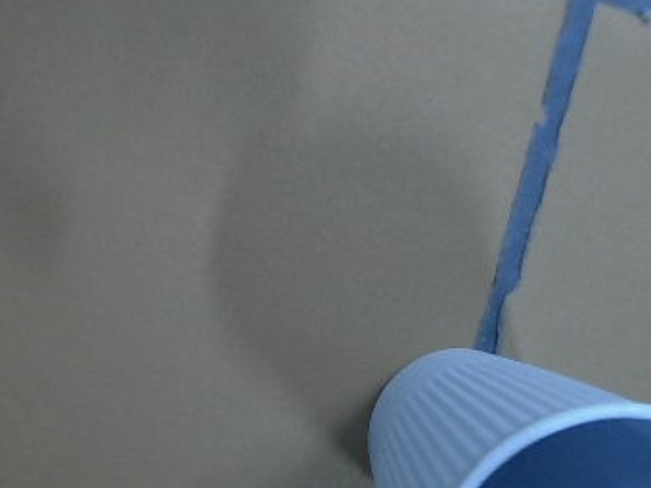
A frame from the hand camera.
Query: what depth is the spot at (35, 397) at
Roughly is fine. Reply in plain English.
Result: That's 26 cm.
Query: Depth to the spot at (244, 314), please. Roughly is fine. Reply in plain English.
Result: It's 27 cm away.
Query: Estimate how far from the lens the spot at (460, 121) is. Roughly is fine. Reply in plain English.
Result: It's roughly 27 cm from the lens.
Query: Please report the distance between the lens and the spot at (621, 190). Roughly is fine. Reply in plain English.
Result: I'd estimate 28 cm.
Query: Need depth of the spot at (219, 0) from the camera. Roughly is fine. Reply in plain English.
Result: Somewhere near 26 cm.
Query: depth from camera for the spot at (20, 138)
Roughly is fine. Reply in plain English.
Result: Depth: 25 cm.
